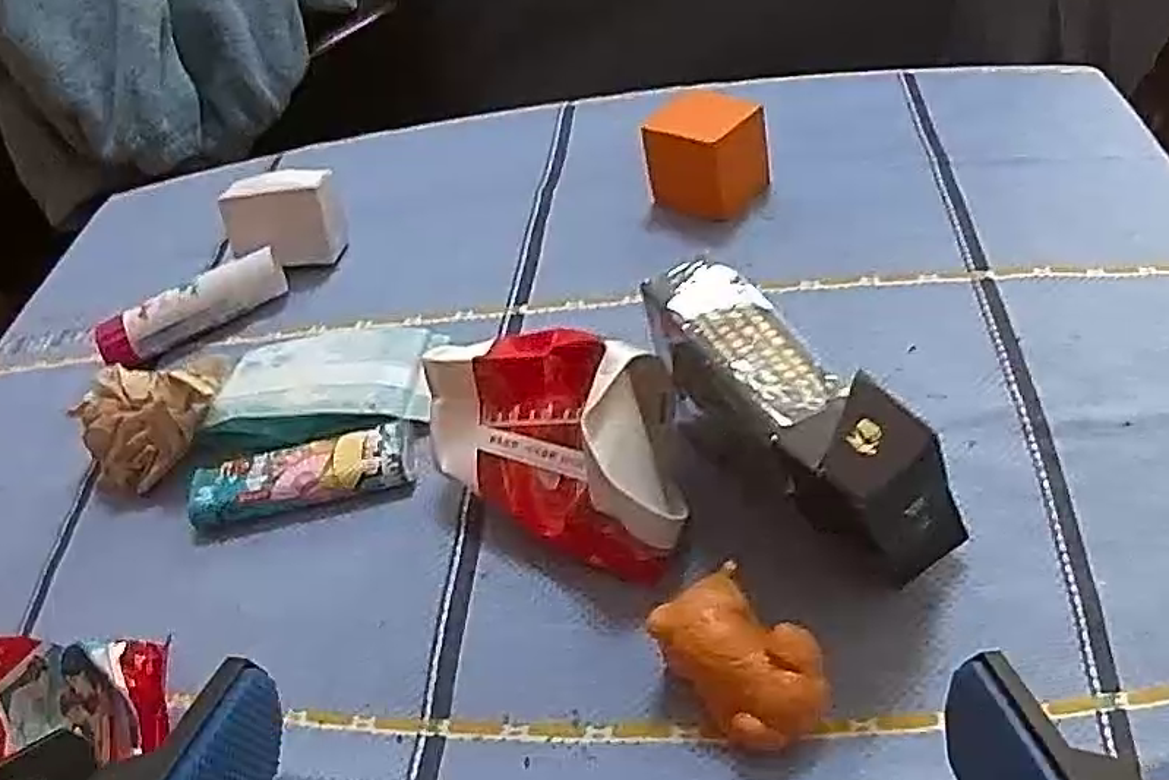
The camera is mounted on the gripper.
To push the orange cube seen at column 707, row 152 away from the teal candy wrapper, which side of the orange cube seen at column 707, row 152 does my hand go on, left or right, from the camera's view?
=> left
If a sensor reports each object's distance from the lens in meters, which reading would be higher, the orange toy or the orange cube seen at column 707, row 152?
=> the orange cube
If tape were laid horizontally from the left edge of the picture, which would it reach using less tape, the orange cube seen at column 707, row 152 or the tissue pack?
=> the tissue pack
With pixel rows counted downward from the top edge, which has the larger row number, the teal candy wrapper or the orange toy?
=> the orange toy
With x increasing to the right across the image, is the x-coordinate of the teal candy wrapper less than that of the orange toy?
=> yes
